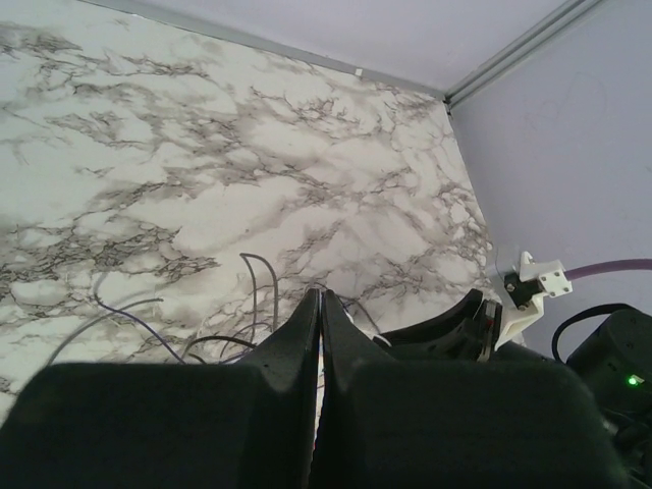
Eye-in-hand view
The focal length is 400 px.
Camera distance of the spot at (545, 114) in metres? 0.765 m
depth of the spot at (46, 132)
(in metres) 0.383 m
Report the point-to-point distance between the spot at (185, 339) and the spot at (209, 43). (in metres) 0.391 m
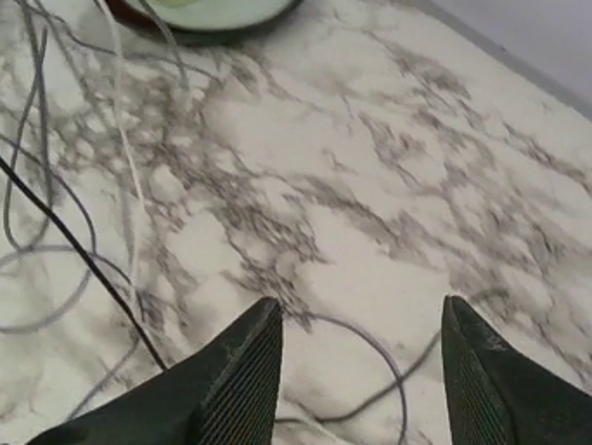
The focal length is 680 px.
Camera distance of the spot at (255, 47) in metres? 0.633 m
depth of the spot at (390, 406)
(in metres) 0.386 m
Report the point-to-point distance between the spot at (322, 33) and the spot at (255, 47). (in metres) 0.068 m
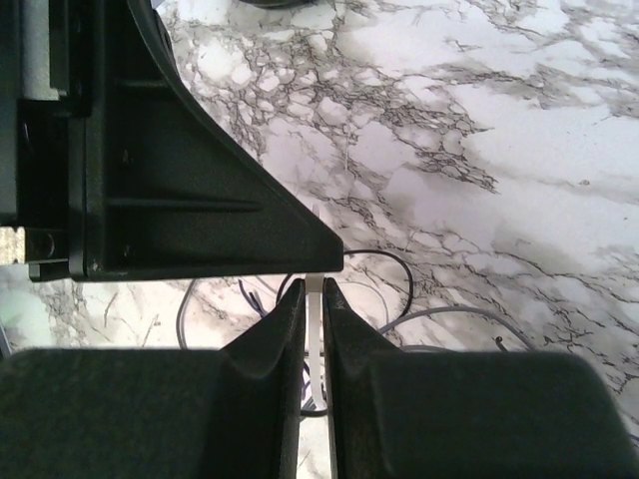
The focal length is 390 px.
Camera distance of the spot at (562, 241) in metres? 0.253 m
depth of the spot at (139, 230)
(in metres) 0.127 m
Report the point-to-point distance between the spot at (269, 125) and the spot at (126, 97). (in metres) 0.267 m
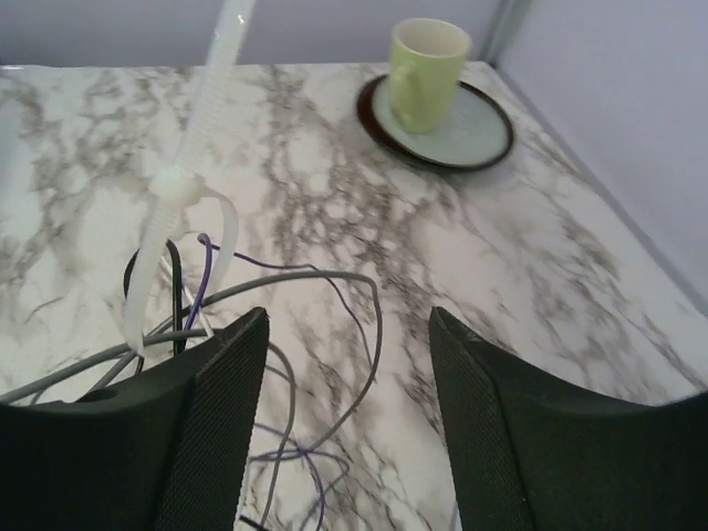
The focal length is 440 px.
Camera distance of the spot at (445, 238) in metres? 0.455 m
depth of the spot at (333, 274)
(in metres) 0.405 m
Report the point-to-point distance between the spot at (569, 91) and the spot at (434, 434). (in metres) 0.542 m
